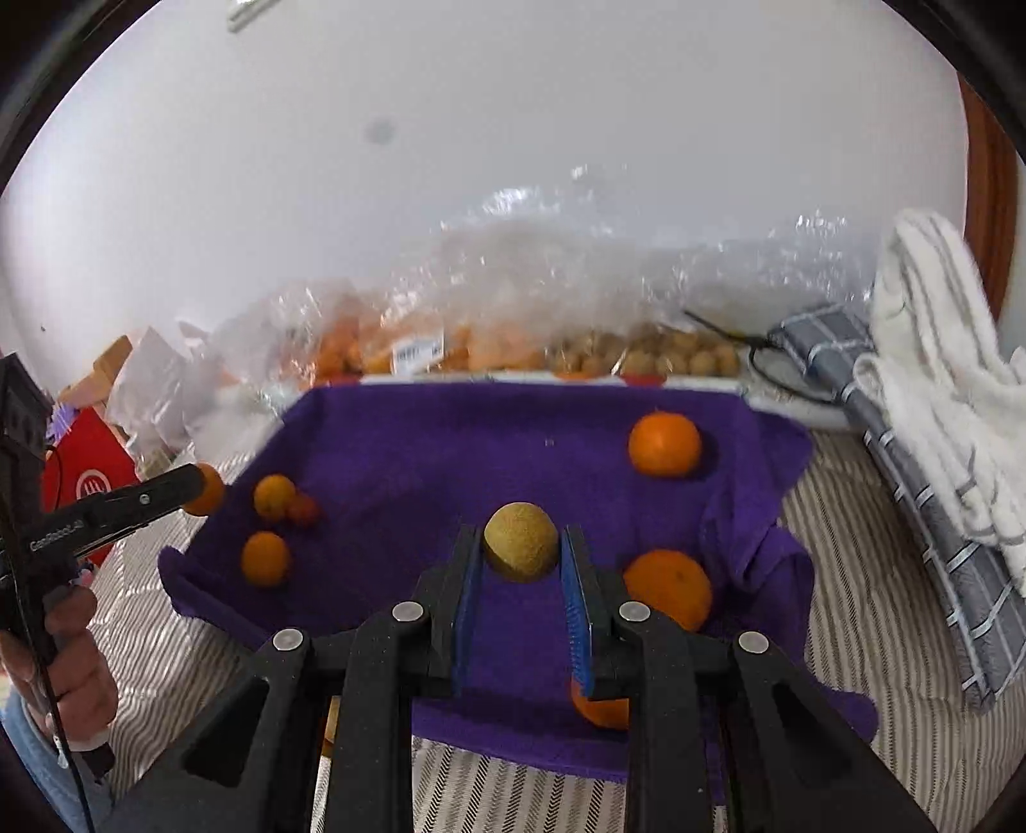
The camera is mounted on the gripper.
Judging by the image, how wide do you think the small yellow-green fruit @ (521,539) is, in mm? About 22 millimetres.
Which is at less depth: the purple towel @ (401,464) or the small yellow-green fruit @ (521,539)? It's the small yellow-green fruit.
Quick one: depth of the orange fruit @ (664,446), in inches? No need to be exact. Maybe 8 inches.
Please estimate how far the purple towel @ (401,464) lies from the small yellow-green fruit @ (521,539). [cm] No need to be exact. It comes to 18 centimetres.
